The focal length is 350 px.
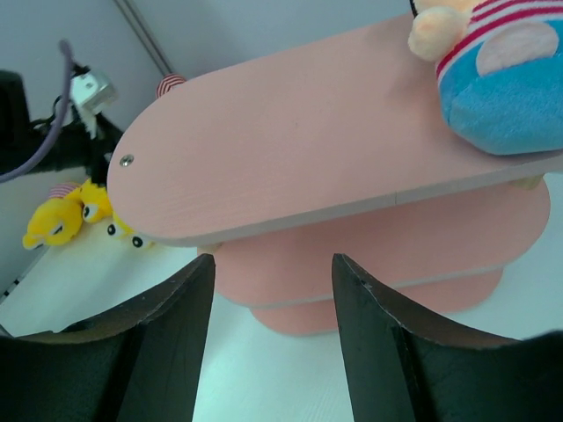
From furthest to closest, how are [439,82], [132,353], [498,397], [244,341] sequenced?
[244,341]
[439,82]
[132,353]
[498,397]

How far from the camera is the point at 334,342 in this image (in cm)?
51.4

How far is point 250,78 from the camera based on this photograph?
1.000 ft

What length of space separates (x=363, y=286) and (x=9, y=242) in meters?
0.927

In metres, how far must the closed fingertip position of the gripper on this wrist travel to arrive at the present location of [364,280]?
0.049

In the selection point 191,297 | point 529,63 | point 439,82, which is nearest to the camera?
point 191,297

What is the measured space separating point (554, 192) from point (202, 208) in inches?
22.60

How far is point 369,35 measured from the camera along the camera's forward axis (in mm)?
294

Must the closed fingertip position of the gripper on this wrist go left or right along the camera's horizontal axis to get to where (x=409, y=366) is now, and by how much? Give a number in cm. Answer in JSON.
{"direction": "right", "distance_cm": 2.8}

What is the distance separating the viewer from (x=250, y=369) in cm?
52.6

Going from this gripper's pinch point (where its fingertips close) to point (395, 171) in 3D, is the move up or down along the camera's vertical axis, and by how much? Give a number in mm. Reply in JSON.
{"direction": "up", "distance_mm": 47}

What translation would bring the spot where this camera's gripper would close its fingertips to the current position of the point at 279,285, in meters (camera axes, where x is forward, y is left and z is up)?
(0.229, -0.001, -0.058)

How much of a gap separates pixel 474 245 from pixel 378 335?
0.312 metres

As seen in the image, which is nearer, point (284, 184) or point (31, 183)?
point (284, 184)

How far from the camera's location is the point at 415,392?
62 millimetres

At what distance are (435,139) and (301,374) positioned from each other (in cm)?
40.6

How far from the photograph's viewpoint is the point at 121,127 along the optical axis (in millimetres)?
914

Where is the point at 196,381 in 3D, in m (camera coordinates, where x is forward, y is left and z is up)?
(0.117, 0.029, -0.057)

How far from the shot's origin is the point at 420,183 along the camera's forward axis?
20.9 centimetres

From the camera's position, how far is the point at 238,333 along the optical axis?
0.559 meters

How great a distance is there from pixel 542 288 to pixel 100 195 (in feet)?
2.590

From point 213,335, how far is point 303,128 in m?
0.430

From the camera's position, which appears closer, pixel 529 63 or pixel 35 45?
pixel 529 63

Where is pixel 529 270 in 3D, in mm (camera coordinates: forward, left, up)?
(494, -359, -82)

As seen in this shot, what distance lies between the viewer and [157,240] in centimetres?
25.2

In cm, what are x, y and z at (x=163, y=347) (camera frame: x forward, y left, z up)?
(8.2, 2.8, -3.2)

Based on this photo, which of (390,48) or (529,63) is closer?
(529,63)
